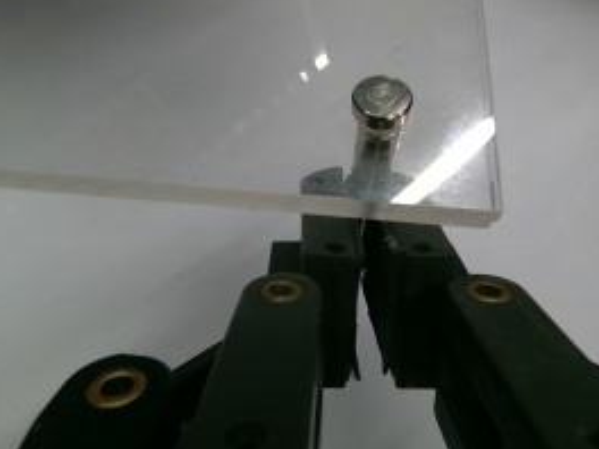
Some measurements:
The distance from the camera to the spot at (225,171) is 5.1 inches.
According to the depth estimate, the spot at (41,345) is 4.5 inches from the camera.
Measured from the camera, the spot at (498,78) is 7.2 inches away.
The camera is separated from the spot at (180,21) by 6.7 inches.
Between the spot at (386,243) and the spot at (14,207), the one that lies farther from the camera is the spot at (14,207).
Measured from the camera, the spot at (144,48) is 6.4 inches away.
